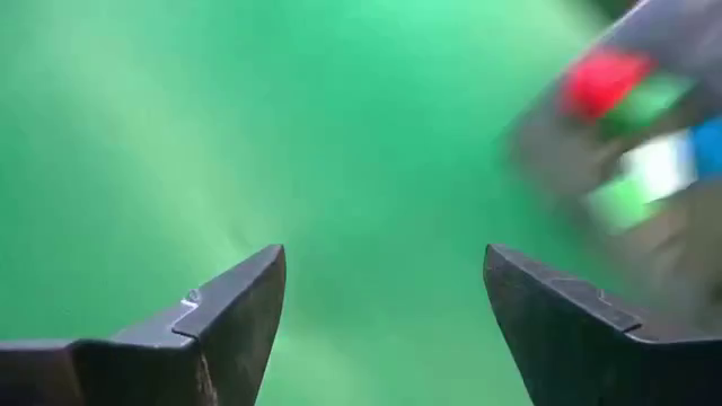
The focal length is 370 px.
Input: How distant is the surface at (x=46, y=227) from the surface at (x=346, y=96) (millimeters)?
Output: 224
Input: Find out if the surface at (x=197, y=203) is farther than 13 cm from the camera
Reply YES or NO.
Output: YES
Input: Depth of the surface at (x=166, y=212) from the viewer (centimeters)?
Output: 25.0
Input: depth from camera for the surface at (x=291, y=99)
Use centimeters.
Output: 27.0
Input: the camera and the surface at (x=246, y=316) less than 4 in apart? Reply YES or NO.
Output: YES
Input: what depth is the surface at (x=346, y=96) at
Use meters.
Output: 0.274
